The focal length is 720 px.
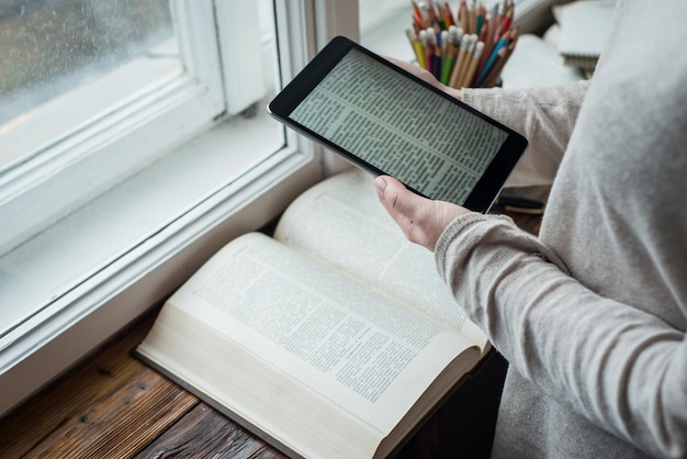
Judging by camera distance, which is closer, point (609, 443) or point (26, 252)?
point (609, 443)

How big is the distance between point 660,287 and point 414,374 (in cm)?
28

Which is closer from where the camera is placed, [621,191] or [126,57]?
[621,191]

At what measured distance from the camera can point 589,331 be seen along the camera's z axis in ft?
1.71

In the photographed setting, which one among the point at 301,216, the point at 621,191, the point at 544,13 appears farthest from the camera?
the point at 544,13

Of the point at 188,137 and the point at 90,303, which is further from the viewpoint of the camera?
the point at 188,137

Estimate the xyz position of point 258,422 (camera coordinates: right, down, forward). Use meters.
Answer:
(-0.09, 0.20, 0.74)

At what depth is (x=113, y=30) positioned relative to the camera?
814mm

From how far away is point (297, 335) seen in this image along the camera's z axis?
77 centimetres

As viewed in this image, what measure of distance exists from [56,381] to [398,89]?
50cm

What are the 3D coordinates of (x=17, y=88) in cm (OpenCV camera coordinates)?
(-34, -15, 76)

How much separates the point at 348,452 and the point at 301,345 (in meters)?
0.13

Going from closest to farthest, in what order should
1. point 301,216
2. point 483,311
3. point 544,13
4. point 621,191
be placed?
1. point 621,191
2. point 483,311
3. point 301,216
4. point 544,13

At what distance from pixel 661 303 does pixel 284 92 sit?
1.28 feet

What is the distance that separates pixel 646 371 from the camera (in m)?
0.49

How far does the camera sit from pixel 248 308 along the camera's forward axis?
0.81 meters

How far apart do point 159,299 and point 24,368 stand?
7.0 inches

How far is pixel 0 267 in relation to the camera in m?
0.81

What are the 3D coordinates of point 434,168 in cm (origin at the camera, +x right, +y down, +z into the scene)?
(9, -6, 72)

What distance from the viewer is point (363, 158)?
72 cm

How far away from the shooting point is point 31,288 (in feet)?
2.66

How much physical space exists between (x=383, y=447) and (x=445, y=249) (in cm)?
21

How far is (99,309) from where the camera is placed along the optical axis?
79 cm
